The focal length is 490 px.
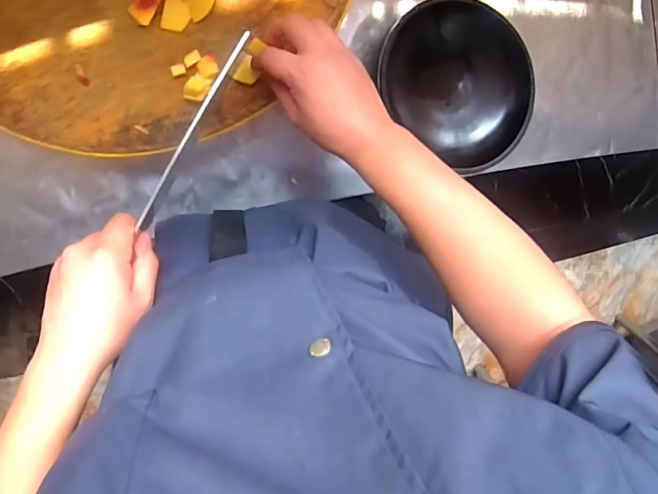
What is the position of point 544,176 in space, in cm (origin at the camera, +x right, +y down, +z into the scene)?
(79.4, -26.3, 165.1)

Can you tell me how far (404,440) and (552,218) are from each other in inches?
68.31

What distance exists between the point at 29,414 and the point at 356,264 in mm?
296

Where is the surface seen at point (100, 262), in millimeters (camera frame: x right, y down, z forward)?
(-164, 10, 328)

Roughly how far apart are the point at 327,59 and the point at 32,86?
0.951ft

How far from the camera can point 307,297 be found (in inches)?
11.13

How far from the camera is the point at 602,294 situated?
1.903m

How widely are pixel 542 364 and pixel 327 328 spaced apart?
164 mm

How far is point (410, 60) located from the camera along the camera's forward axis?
0.557 metres

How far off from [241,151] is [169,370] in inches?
13.16

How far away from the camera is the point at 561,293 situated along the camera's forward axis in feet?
1.178

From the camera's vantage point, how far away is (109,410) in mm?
276

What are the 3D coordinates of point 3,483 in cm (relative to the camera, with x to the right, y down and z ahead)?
(-24.2, 18.2, 28.2)

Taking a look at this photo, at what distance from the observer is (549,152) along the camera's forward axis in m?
0.681

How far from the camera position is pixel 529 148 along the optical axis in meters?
0.672

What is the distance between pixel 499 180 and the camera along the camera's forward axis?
5.212 feet

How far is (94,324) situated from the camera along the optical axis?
0.324 meters

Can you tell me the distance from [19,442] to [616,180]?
6.684 feet
